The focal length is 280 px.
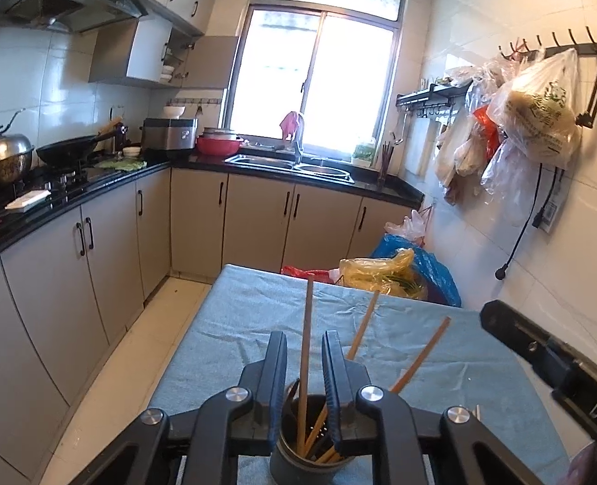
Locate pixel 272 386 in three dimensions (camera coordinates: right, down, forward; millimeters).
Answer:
(-9, 46, 82)

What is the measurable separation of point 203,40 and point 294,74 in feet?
2.439

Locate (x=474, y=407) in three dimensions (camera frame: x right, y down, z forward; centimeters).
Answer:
(30.0, 27.4, 34.8)

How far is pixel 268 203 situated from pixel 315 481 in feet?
4.640

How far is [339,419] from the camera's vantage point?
67mm

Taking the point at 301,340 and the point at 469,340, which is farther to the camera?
the point at 469,340

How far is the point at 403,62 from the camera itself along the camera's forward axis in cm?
163.5

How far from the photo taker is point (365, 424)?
0.212 feet

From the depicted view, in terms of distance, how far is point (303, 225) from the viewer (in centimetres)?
156.5

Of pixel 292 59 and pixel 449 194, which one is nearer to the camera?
pixel 449 194

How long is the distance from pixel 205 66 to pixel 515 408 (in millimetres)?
2359

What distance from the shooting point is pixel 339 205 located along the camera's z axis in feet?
4.950

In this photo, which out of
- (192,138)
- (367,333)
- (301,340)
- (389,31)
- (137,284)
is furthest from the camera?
(389,31)

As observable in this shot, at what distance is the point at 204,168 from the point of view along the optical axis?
57.74 inches

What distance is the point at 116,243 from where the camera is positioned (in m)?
1.052

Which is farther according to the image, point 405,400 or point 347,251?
point 347,251

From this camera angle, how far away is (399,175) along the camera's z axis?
6.232 ft

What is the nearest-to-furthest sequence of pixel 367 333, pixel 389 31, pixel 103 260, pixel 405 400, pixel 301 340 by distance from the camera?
1. pixel 405 400
2. pixel 301 340
3. pixel 367 333
4. pixel 103 260
5. pixel 389 31

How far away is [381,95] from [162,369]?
2.204m

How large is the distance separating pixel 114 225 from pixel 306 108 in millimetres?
1517

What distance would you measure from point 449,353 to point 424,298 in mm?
525

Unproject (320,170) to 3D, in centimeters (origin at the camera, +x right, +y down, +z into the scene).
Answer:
(13.8, -45.7, 173.3)

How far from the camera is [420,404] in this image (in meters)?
0.353
